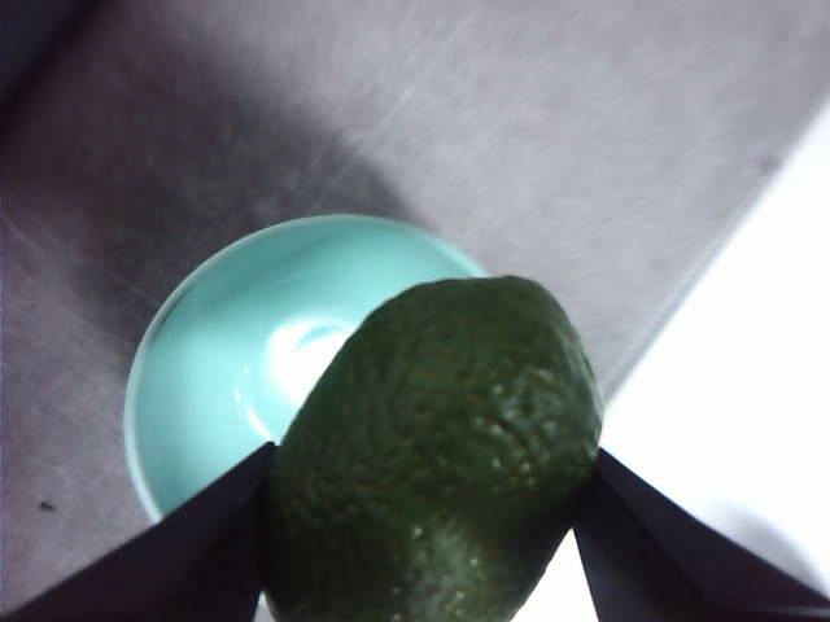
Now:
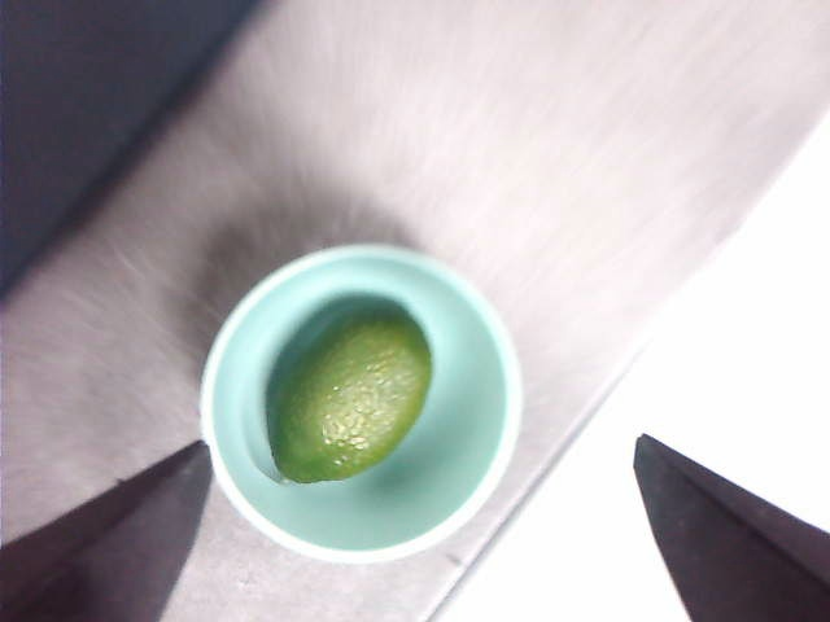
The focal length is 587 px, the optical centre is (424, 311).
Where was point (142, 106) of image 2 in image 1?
[26, 30]
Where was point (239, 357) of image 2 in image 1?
[173, 359]
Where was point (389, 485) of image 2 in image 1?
hidden
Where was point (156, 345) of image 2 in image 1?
[74, 339]
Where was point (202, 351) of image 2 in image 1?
[134, 343]
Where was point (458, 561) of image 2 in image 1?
hidden
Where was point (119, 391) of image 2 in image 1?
[34, 398]
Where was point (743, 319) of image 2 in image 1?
[776, 275]
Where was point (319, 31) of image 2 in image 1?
out of view
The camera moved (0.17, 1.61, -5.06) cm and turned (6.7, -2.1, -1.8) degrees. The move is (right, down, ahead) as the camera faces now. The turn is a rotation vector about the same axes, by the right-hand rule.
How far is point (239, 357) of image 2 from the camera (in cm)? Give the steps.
Match in image 1: (173, 359)
Lens distortion: small
With the camera's turn undone = (173, 359) rotated by (-6.7, 2.1, 1.8) degrees = (192, 420)
Parallax in y = 420 - 357 = 63 px
Pixels from centre = 420 - 311 = 109 px
Depth = (focal length · move down - pixels from centre · move ahead) / parallax = (587 · 1.61 - 109 · (-5.06)) / 63 = (945.07 - (-551.54)) / 63 = 1496.61 / 63 = 23.8 cm
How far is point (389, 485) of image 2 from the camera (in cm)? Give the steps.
Match in image 1: hidden, so can't triangulate
Estimated depth ≈ 26.1 cm
